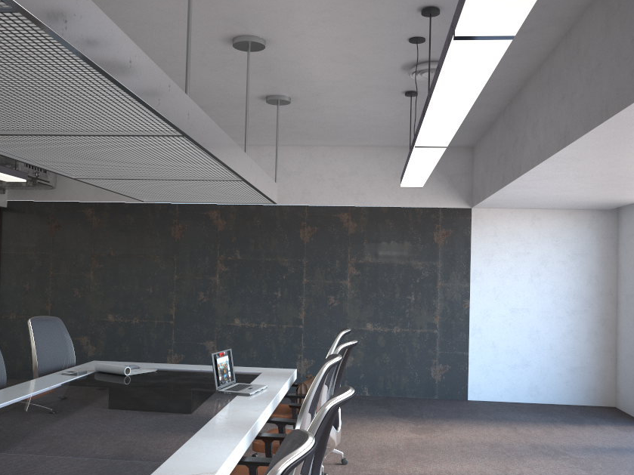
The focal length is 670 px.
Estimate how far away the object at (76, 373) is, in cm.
541.0
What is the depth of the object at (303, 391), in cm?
560.2
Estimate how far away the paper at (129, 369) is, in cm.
565.1
